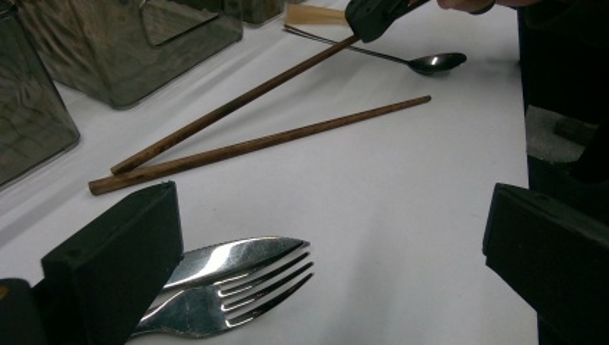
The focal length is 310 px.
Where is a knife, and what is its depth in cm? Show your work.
Pixel: (211, 262)
Edges: (229, 241), (236, 272)
Apparent size = √((236 − 229)² + (272 − 241)²) = 32 px
True size ≈ 1.6 cm
Distance = focal length × true size ÷ apparent size = 310 × 1.6 ÷ 32 = 15.5 cm
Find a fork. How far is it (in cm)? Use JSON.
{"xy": [196, 315], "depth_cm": 12.9}
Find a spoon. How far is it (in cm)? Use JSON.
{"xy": [430, 65], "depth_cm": 29.2}
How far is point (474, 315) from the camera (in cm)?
14.5
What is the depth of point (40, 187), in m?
0.166
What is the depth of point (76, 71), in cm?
20.6
